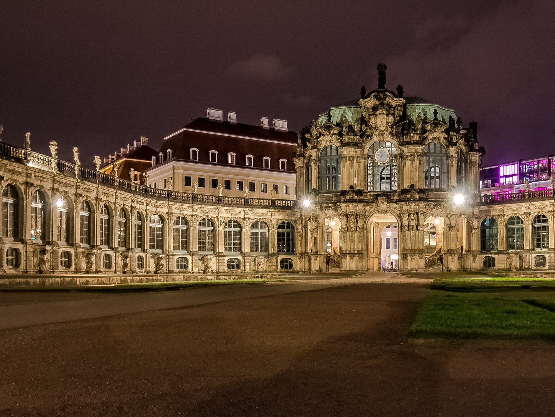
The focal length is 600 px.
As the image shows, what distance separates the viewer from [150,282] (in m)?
40.4

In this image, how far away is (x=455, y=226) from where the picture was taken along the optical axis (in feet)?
226

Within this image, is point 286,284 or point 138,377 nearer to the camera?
point 138,377

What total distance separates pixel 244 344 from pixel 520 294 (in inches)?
678

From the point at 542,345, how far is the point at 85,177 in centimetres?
4592

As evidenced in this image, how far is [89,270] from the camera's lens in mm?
50480

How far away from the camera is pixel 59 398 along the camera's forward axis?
8.65 meters

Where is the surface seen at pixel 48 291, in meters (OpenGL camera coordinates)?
(-10.61, -3.83, -27.86)

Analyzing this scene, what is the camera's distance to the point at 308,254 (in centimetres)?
7264

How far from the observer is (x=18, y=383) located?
9402 millimetres

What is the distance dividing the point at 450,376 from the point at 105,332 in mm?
8154

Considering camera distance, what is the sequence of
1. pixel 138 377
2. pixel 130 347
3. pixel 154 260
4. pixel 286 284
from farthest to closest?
pixel 154 260 → pixel 286 284 → pixel 130 347 → pixel 138 377

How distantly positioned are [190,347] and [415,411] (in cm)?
556

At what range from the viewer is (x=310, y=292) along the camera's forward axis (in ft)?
90.9

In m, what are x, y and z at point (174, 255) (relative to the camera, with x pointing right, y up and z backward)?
(-11.82, -5.33, -68.74)

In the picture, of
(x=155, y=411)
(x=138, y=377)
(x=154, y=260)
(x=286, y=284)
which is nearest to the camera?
(x=155, y=411)

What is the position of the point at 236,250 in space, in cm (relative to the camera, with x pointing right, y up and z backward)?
(-505, -520, -7439)

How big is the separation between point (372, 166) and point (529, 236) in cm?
1973

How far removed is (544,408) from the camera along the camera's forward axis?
7981mm

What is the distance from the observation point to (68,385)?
9234 mm

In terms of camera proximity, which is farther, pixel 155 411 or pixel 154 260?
pixel 154 260

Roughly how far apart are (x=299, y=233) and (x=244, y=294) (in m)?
47.7

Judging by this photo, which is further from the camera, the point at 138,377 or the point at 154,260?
the point at 154,260
